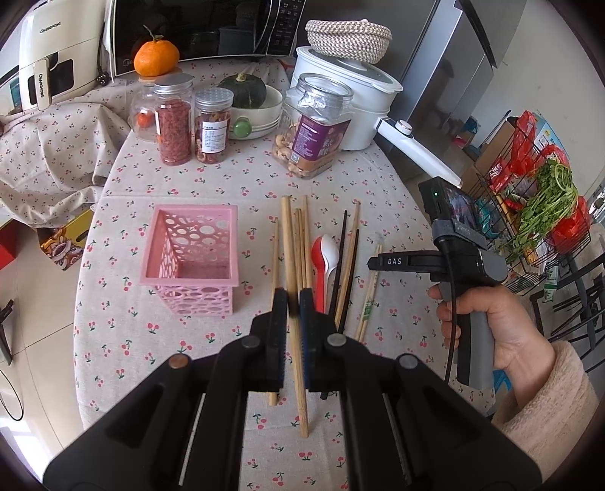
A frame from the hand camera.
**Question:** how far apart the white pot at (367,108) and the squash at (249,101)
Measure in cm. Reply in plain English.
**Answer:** It comes to 21.8 centimeters.

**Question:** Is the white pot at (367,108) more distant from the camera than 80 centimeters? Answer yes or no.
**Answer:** no

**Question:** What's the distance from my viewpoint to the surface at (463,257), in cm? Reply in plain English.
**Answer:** It's roughly 16.0 centimeters from the lens.

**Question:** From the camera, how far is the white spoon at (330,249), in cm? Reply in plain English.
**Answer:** The white spoon at (330,249) sits about 30.0 centimeters away.

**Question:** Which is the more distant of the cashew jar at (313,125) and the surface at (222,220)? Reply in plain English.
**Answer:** The farther one is the cashew jar at (313,125).

